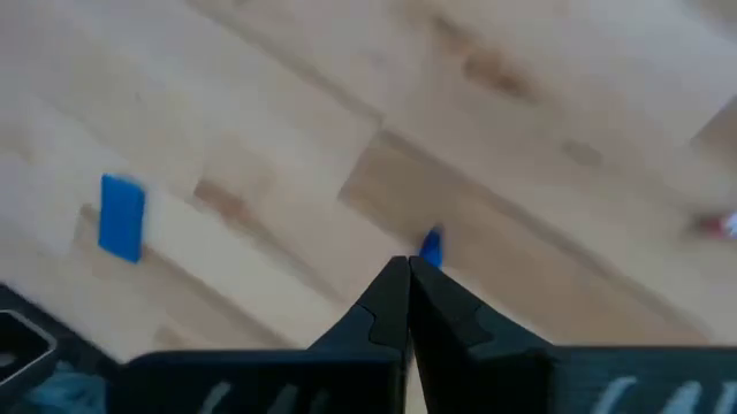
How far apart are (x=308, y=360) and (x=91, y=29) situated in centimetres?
21.3

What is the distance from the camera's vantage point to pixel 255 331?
0.21 metres

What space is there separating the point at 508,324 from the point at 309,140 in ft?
0.41

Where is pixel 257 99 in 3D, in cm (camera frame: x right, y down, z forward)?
(-5.3, -4.9, 16.7)

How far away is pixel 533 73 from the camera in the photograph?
140mm

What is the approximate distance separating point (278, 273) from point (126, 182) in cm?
9.4

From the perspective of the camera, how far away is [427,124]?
0.507ft

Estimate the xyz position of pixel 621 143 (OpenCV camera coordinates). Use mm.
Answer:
(94, -25, 141)

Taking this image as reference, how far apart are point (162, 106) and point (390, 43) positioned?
11.4 centimetres

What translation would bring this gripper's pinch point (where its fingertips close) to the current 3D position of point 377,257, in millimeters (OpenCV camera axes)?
(-10, 5, 69)

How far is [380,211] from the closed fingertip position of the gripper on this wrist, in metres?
0.06

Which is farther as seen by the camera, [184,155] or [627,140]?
[184,155]

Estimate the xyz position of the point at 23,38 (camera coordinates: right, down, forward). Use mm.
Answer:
(-174, -84, 183)

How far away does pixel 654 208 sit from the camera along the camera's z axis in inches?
5.74

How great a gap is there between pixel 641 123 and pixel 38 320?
35.0 cm

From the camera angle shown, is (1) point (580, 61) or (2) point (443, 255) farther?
(2) point (443, 255)

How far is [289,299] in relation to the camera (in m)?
0.20

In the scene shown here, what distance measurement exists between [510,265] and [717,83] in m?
0.10

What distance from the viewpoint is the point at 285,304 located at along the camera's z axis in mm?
199

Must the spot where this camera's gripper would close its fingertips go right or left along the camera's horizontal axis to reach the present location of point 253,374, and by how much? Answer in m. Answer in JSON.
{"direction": "left", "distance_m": 0.022}

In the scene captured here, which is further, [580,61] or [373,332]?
[580,61]

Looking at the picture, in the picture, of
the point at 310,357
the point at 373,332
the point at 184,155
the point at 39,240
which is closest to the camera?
the point at 310,357

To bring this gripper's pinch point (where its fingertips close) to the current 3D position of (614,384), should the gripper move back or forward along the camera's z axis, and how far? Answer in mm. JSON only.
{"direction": "back", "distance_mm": 74}

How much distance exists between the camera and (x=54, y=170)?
204mm

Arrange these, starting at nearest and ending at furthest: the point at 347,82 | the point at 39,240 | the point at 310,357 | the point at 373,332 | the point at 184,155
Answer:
the point at 310,357, the point at 373,332, the point at 347,82, the point at 184,155, the point at 39,240

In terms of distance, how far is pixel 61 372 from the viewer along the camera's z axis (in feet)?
0.81

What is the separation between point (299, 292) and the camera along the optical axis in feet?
0.64
